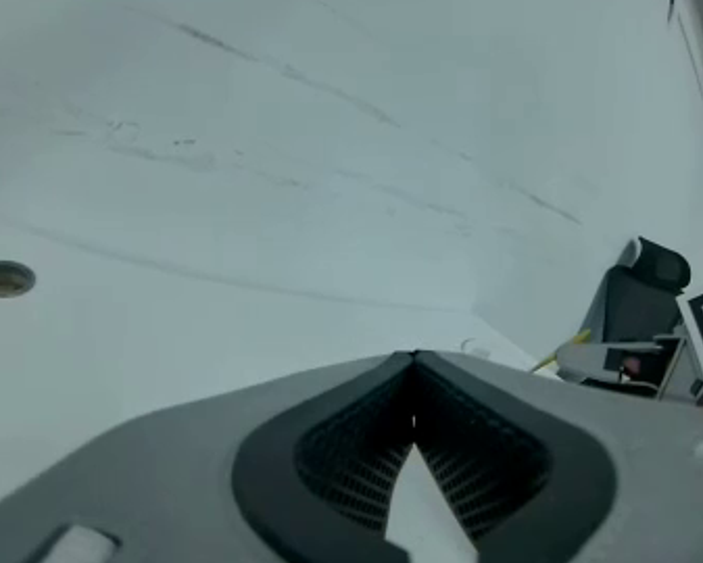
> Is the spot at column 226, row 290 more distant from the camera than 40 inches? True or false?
false
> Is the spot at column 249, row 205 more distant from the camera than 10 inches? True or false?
true
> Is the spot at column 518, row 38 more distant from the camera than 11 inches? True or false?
true
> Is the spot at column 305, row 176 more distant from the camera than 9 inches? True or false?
true
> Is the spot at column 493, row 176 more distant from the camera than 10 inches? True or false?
true
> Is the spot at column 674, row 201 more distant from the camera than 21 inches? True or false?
true
